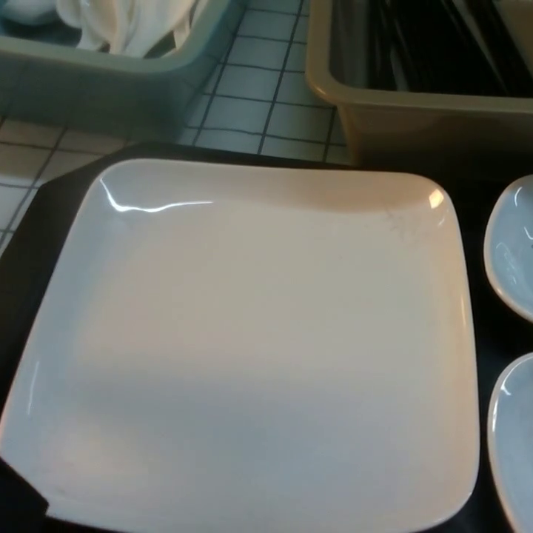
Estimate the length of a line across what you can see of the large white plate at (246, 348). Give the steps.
True size ≈ 24.0 cm
Opposite edges: (25, 346), (473, 346)
Size in the image = 473 - 25 = 448 px
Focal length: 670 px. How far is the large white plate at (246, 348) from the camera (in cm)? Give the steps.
Distance from the camera = focal length · true size / size in the image = 670 · 24.0 / 448 = 35.9 cm
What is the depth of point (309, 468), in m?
0.342
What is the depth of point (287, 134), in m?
0.504
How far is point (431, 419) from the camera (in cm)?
35.9
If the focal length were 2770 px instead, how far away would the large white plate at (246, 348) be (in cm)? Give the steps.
Distance from the camera = focal length · true size / size in the image = 2770 · 24.0 / 448 = 148.4 cm
